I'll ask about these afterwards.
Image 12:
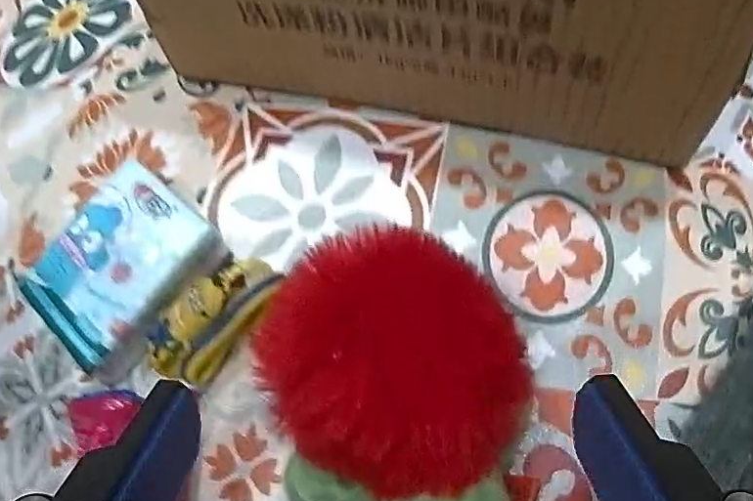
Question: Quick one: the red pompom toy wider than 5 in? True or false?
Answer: False

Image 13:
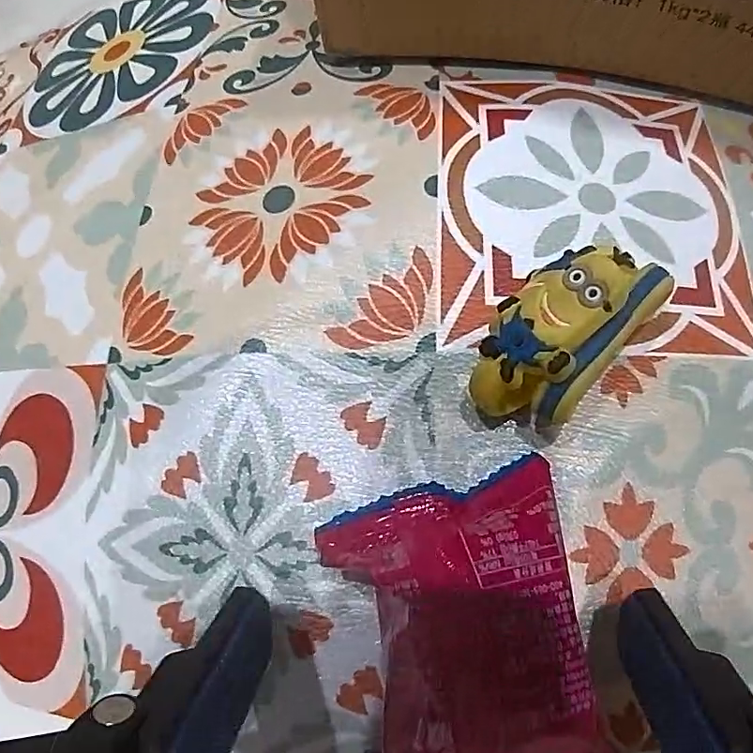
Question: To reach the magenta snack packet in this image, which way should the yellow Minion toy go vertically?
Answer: down

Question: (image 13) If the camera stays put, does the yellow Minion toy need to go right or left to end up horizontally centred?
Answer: left

